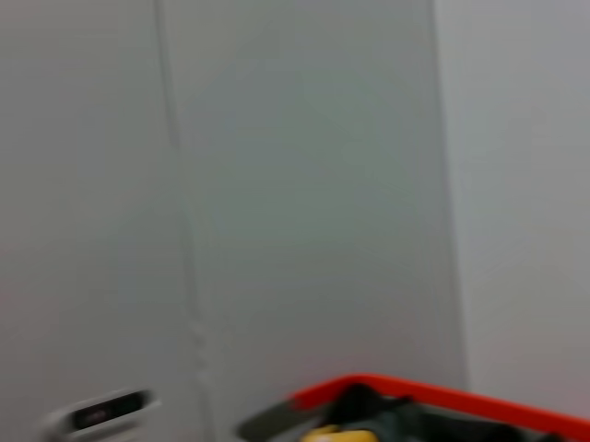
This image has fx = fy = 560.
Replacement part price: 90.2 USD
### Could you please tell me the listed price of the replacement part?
90.2 USD

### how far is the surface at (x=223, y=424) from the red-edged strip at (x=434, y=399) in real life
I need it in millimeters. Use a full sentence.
The actual distance between the red-edged strip at (x=434, y=399) and the surface at (x=223, y=424) is close to 281 millimetres.

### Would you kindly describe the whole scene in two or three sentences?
Most of the view is filled by a plain grey surface with vertical seams, and the right side is a lighter shade. Along the bottom right is what looks like an open container with a red rim, holding dark items and something yellow. At the bottom left there is a blurry pale object with a dark, rounded section.

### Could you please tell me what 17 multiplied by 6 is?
It is 102.

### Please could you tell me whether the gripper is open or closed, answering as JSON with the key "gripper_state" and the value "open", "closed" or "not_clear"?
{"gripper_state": "not_clear"}

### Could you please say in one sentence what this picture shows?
It is a blurry view of a plain grey, panelled surface, with a red-edged container holding dark and yellow items at the bottom right and a pale object with a dark section at the bottom left.

